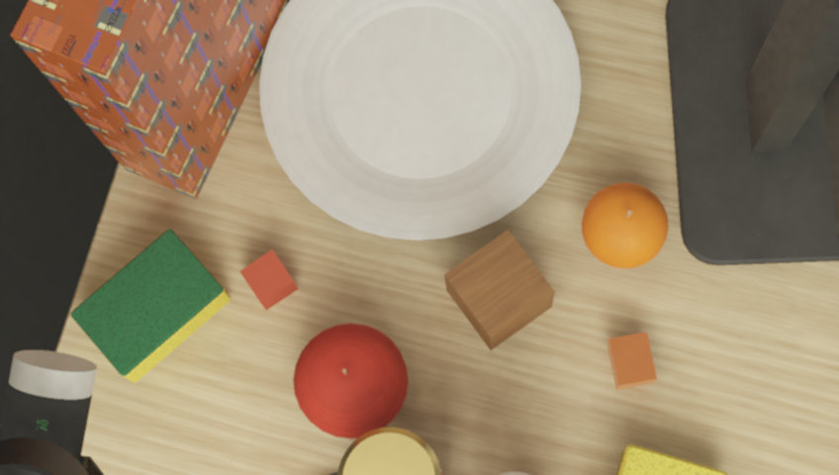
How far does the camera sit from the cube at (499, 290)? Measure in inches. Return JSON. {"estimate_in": 40.0}
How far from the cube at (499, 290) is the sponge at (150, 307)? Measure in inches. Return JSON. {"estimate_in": 9.7}
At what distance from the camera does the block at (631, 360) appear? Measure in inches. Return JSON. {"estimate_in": 40.6}
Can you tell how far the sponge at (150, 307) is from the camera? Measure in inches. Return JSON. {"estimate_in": 41.0}
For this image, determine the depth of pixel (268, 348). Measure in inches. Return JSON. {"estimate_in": 42.1}
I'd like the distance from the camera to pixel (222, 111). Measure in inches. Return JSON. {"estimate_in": 42.2}
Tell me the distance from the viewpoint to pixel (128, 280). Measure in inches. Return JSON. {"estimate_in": 41.2}
